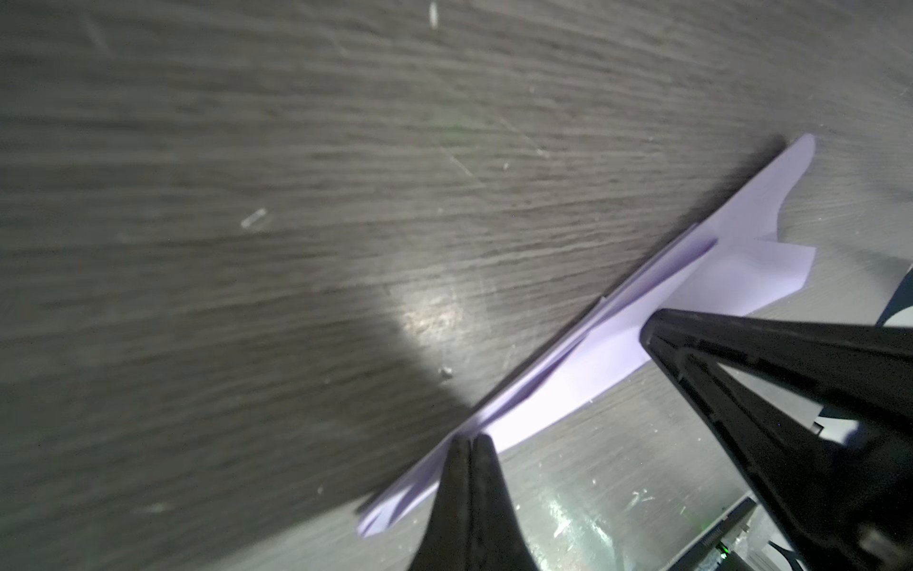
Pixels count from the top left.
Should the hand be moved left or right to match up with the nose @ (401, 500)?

left

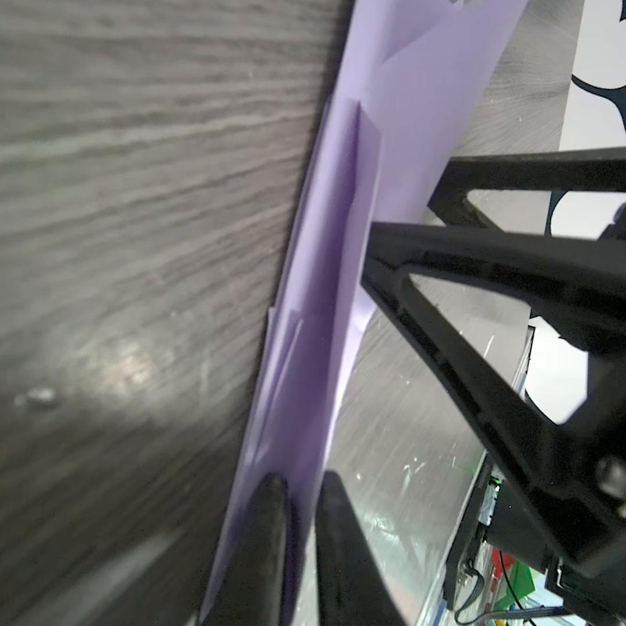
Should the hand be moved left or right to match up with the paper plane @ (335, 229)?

right

